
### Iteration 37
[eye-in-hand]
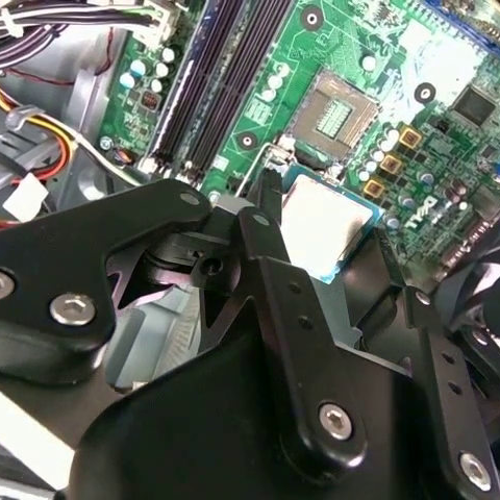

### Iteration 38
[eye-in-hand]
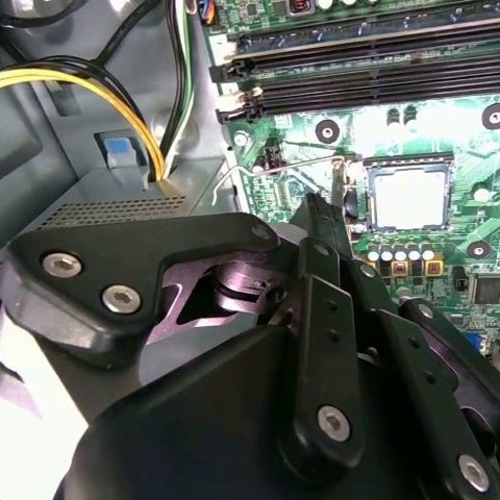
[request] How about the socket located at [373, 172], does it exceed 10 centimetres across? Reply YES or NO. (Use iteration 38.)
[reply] NO.
